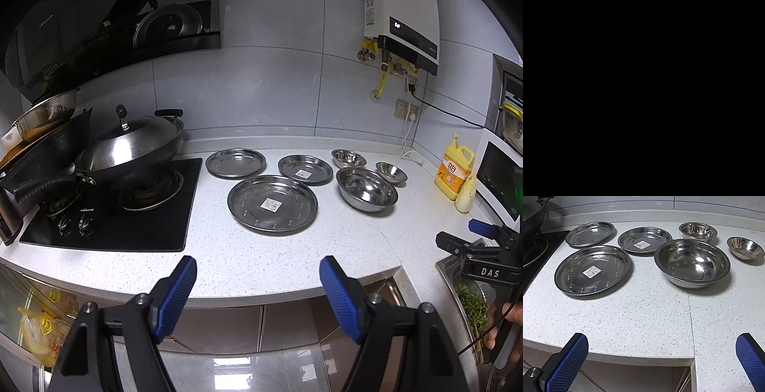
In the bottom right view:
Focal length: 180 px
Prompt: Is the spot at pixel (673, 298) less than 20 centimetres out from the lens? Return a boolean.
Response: false

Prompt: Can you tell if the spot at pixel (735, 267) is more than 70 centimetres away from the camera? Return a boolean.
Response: false

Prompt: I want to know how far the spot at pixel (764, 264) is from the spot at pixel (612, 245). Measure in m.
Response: About 0.493 metres apart.

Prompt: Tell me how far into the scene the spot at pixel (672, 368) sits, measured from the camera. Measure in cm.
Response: Its depth is about 32.5 centimetres.

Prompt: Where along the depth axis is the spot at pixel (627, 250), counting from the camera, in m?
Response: Its depth is about 0.490 metres.

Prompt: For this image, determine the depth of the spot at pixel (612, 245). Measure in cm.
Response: 54.4 centimetres, roughly.

